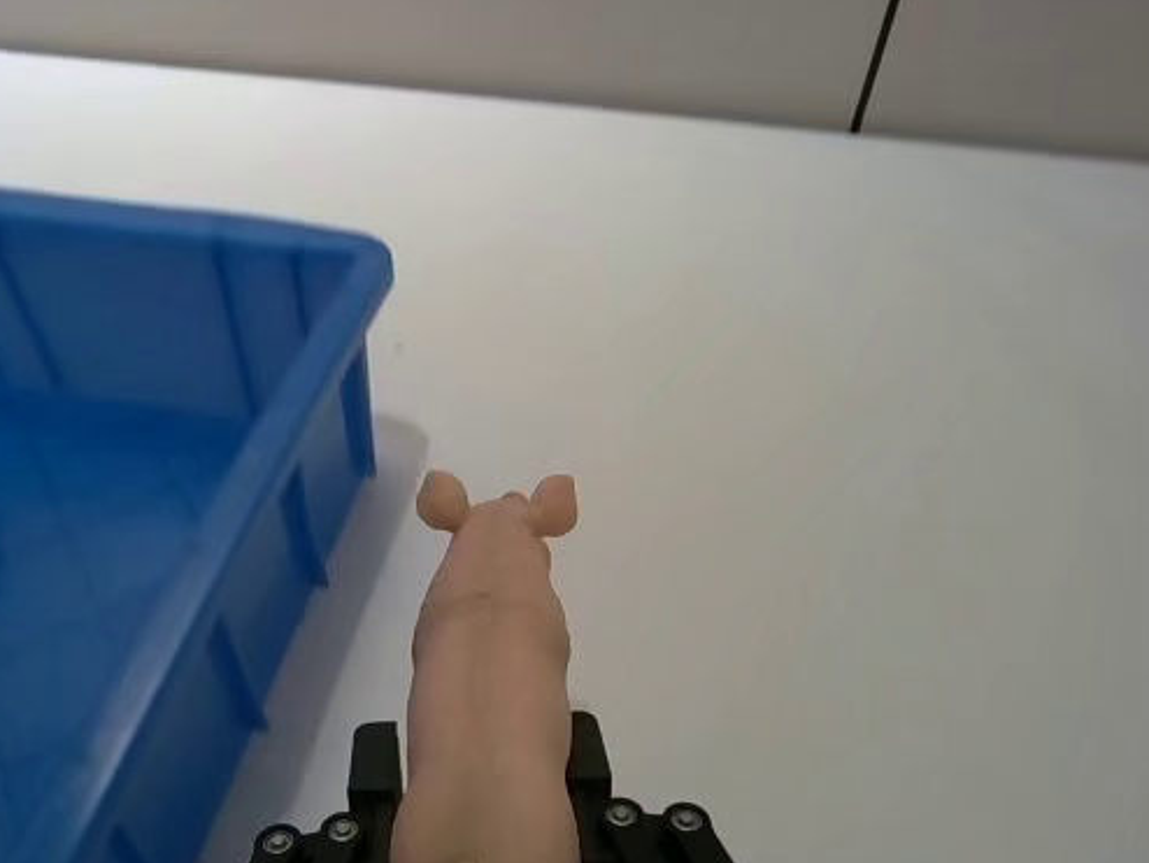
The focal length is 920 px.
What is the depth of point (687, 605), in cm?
25.8
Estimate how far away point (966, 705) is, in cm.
23.5
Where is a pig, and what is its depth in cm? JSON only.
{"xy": [489, 619], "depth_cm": 15.8}
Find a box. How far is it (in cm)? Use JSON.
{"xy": [177, 240], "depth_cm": 26.0}
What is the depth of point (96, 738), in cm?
15.3
